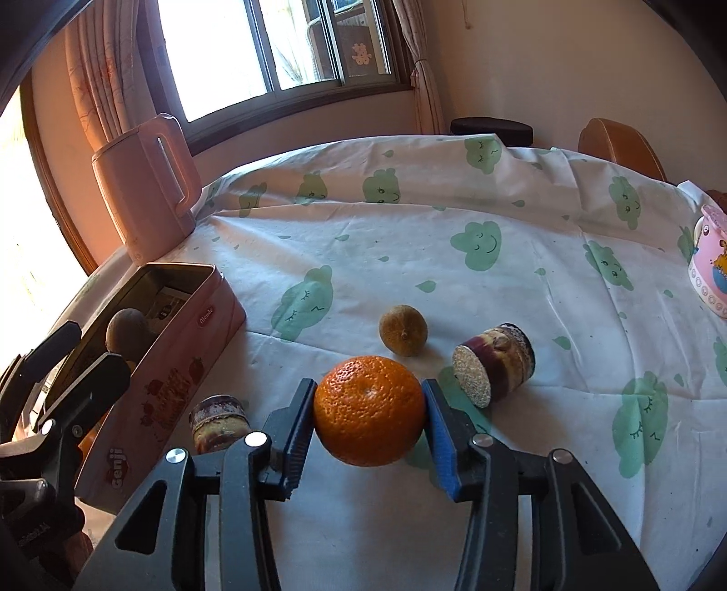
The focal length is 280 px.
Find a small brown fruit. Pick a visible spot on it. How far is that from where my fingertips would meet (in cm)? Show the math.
Where the fingertips would meet: at (369, 390), depth: about 12.9 cm
Small brown fruit: at (402, 327), depth: about 14.6 cm
Ahead = object depth - fingertip depth = 14.6 - 12.9 = 1.7 cm
Right of the fingertips: about 1.8 cm
Down from the fingertips: about -2.9 cm
Distance = sqrt(ahead^2 + right^2 + down^2) = sqrt(1.7^2 + 1.8^2 + (-2.9)^2) = 3.8 cm
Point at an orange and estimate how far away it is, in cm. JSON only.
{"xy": [369, 407], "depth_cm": 9.3}
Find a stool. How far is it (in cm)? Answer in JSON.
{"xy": [513, 134], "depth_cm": 134.3}
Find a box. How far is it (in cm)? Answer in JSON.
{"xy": [145, 429], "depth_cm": 12.2}
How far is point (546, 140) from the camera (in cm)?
154.7
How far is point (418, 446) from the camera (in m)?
0.120
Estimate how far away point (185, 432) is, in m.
0.141
